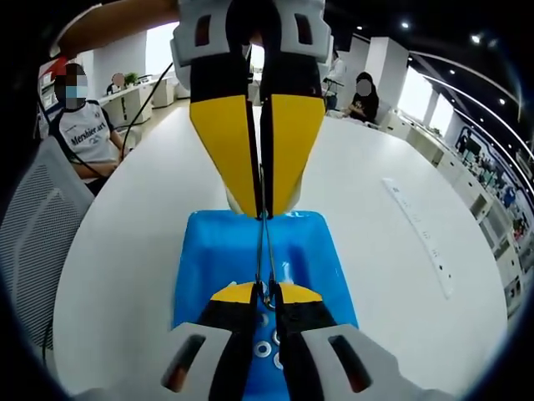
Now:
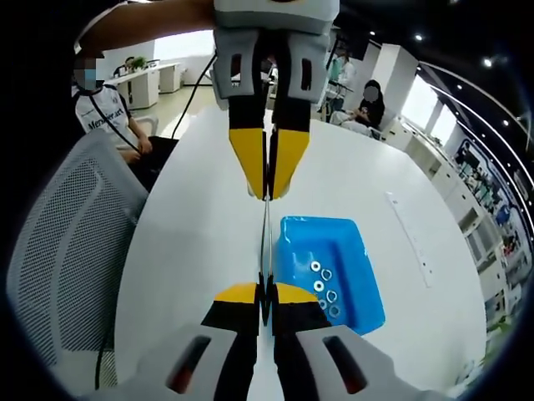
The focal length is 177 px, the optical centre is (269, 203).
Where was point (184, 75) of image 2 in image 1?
[177, 89]
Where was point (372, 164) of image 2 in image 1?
[364, 149]
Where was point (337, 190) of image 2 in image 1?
[312, 178]
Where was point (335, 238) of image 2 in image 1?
[296, 243]
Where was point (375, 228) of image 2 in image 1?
[369, 225]
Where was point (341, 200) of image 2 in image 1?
[317, 191]
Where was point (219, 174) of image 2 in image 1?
[162, 172]
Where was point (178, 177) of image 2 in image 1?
[124, 180]
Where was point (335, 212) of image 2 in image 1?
[305, 207]
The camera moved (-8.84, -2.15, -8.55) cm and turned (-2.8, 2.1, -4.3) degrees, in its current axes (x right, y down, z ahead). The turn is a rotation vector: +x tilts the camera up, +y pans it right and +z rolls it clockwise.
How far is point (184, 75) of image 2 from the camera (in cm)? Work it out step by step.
In image 1: (177, 89)
Lens distortion: too large to triangulate
Depth ≈ 305.0 cm
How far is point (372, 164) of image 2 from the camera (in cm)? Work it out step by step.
In image 1: (364, 149)
Lens distortion: too large to triangulate
Depth ≈ 54.2 cm
